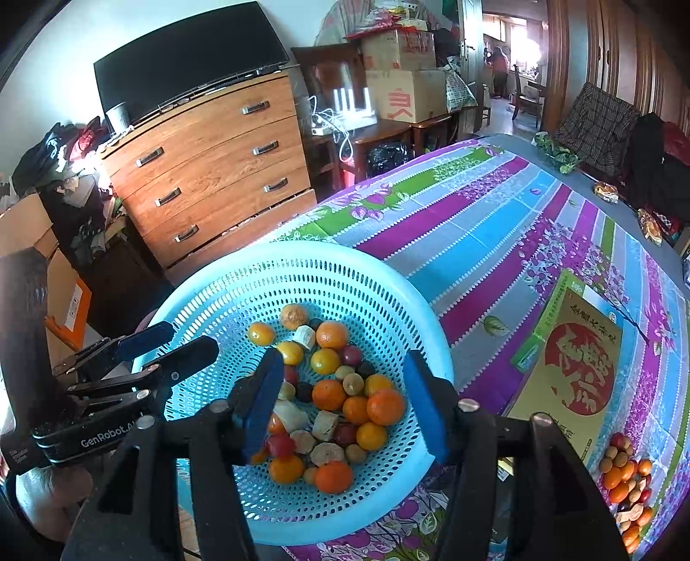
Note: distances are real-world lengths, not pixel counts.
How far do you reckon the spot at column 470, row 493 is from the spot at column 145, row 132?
They're about 106.8 centimeters apart.

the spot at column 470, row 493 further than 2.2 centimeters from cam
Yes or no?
Yes.

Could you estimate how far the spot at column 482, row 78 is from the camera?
Its depth is about 177.3 centimeters.

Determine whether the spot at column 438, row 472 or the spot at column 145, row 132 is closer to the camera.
Closer: the spot at column 438, row 472

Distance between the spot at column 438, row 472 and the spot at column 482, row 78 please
Just about 306.8 centimeters.

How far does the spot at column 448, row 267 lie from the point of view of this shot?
I'd say 44.3 centimeters.

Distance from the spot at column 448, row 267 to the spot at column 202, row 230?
Around 95.4 centimeters, point to point.

